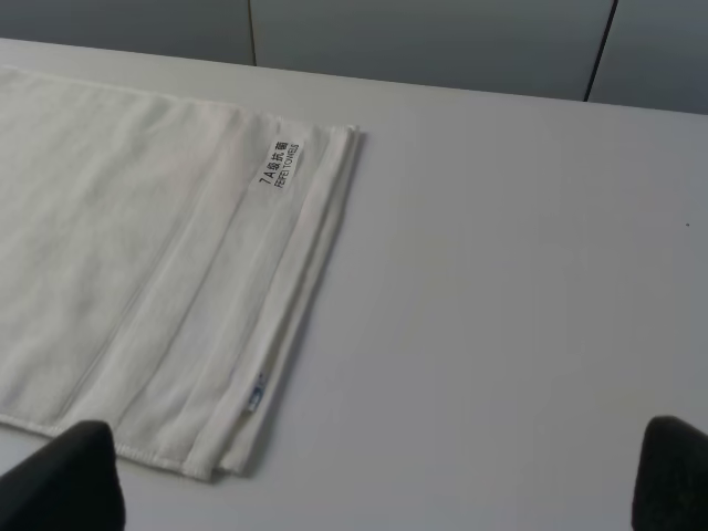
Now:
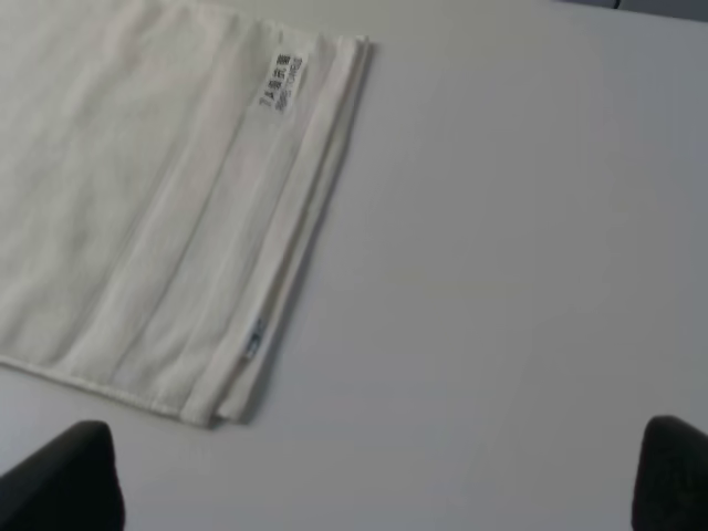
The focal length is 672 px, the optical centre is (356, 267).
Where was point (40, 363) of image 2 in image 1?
[41, 421]
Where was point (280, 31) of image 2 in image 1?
[278, 123]
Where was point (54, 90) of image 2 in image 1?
[65, 174]
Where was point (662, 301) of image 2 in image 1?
[654, 349]
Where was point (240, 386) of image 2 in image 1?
[243, 438]
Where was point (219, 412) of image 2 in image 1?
[221, 464]
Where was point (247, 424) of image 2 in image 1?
[249, 477]
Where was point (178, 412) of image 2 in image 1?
[180, 465]
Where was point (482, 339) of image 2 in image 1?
[483, 387]
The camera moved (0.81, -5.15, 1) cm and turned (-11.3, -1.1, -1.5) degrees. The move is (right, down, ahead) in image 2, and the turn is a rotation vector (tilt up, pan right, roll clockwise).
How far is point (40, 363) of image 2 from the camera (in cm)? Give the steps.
Same point in image 1: (41, 421)
Lens distortion: small
Without the rotation = (41, 421) rotated by (11.3, 1.1, 1.5) degrees = (62, 277)
Shift in y = 277 - 363 = -86 px
Pixels from centre = 277 - 267 = 10 px
Depth = (focal length · move down - pixels from centre · move ahead) / shift = (672 · (-5.15) - 10 · 1) / (-86) = (-3460.8 - 10) / (-86) = -3470.8 / (-86) = 40.4 cm
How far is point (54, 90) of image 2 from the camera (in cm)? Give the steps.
Same point in image 1: (65, 174)
Lens distortion: small
Without the rotation = (65, 174) rotated by (11.3, 1.1, 1.5) degrees = (71, 27)
Shift in y = 27 - 90 = -63 px
Pixels from centre = 27 - 267 = -240 px
Depth = (focal length · move down - pixels from centre · move ahead) / shift = (672 · (-5.15) - (-240) · 1) / (-63) = (-3460.8 - (-240)) / (-63) = -3220.8 / (-63) = 51.1 cm
